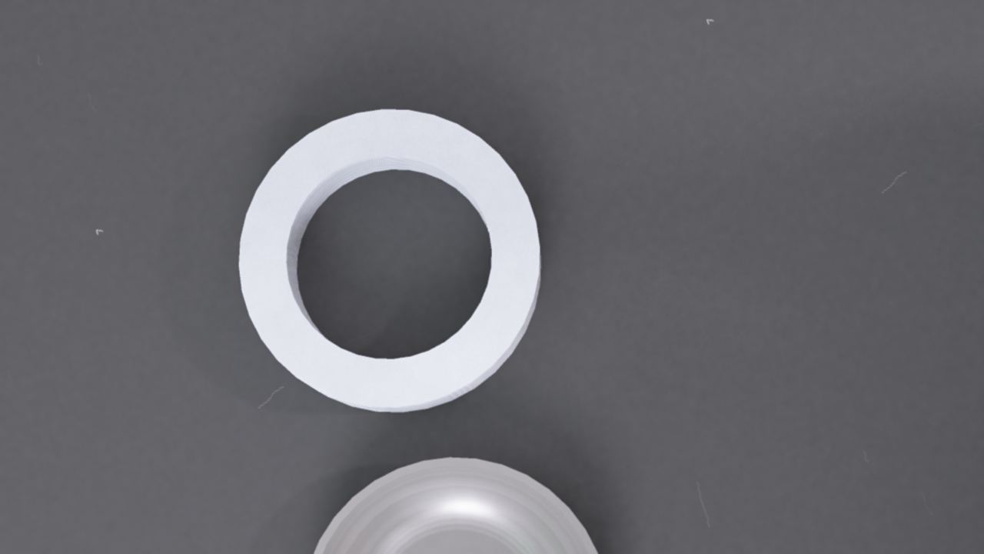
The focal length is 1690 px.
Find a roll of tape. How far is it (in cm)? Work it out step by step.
Pixel: (341, 165)
Opposite edges: (367, 111), (411, 410)
Size in the image = √((411 − 367)² + (410 − 111)²) = 302 px
True size ≈ 11.2 cm
Distance = focal length × true size / size in the image = 1690 × 11.2 / 302 = 62.7 cm
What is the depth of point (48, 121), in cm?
65.8
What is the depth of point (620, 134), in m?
0.65
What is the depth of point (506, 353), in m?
0.62
